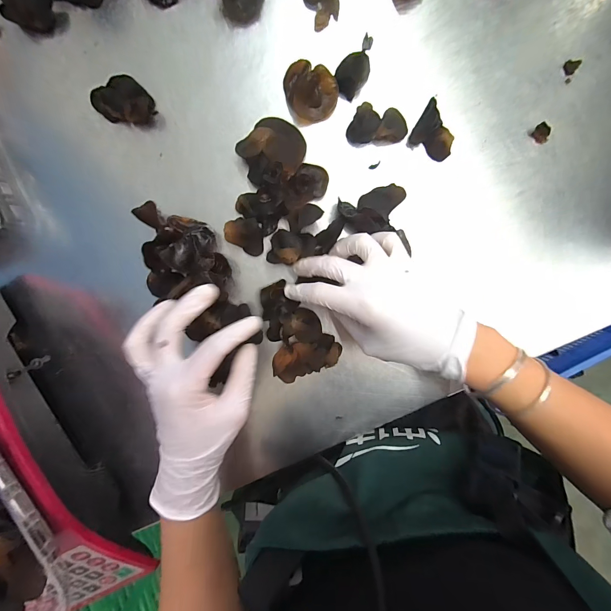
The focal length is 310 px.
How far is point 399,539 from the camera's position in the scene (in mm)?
213

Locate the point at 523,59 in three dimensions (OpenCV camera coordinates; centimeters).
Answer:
(19.8, -22.4, 28.3)

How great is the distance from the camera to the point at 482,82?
0.285 m

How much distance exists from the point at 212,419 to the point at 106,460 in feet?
0.652

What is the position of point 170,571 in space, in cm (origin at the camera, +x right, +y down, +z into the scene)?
(-11.1, 21.8, 25.6)

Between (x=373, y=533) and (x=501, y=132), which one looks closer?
(x=373, y=533)

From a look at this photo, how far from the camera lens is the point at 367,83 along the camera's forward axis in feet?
0.954

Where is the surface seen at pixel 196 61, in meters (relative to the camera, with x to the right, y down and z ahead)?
(-0.102, -0.228, 0.291)

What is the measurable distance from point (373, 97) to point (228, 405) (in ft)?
0.995

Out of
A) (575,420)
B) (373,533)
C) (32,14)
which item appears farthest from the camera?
(32,14)

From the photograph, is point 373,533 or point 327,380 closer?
point 373,533

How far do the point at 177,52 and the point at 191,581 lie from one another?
0.467 metres

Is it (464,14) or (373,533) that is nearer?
(373,533)

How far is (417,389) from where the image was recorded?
31.4 centimetres

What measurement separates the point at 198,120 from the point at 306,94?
0.106 meters

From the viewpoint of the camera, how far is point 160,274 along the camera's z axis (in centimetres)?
29.0

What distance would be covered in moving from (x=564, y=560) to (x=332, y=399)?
190mm

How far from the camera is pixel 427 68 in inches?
11.25

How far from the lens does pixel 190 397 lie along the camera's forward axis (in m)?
0.227

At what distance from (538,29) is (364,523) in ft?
1.451

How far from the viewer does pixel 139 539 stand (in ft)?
1.053

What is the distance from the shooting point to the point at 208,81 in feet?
0.961

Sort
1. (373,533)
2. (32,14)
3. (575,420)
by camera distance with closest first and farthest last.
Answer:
(373,533) → (575,420) → (32,14)
